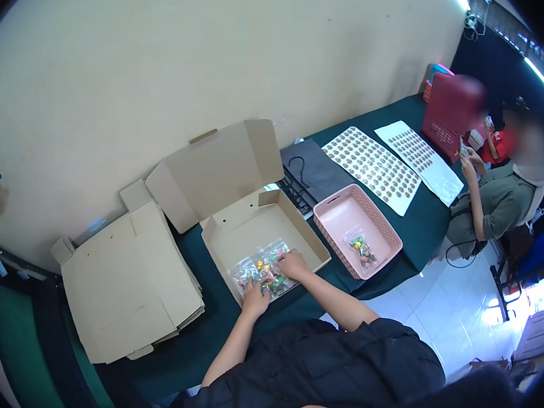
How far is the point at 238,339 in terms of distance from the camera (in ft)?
1.411

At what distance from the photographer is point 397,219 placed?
743 millimetres

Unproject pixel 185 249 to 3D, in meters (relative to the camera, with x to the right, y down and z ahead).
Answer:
(-0.319, 0.168, 0.711)

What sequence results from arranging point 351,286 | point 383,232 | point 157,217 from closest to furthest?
point 157,217, point 351,286, point 383,232

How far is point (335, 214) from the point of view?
2.633 feet

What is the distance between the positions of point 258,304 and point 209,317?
219mm

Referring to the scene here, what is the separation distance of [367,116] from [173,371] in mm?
1526

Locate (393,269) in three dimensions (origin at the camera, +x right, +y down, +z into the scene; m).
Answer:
(0.492, 0.258, 0.708)

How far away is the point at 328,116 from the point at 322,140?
14.5 centimetres

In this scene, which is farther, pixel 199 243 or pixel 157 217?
pixel 199 243

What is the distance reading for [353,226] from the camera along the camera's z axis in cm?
76.5

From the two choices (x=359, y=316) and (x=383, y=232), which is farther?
(x=383, y=232)

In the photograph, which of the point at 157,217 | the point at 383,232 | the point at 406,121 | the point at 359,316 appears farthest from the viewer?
the point at 406,121

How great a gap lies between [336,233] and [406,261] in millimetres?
329

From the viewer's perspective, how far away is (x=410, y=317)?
3.858ft

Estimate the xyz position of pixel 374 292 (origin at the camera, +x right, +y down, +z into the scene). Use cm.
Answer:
(48.7, 41.3, 83.1)

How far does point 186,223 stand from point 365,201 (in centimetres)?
69.5

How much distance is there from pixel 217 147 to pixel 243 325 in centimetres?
57.3

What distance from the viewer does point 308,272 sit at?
1.749ft

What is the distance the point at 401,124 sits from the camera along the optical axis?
1115mm

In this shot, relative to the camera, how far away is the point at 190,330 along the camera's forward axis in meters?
0.529

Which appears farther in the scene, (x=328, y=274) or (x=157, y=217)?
(x=328, y=274)

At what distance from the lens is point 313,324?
0.511 meters
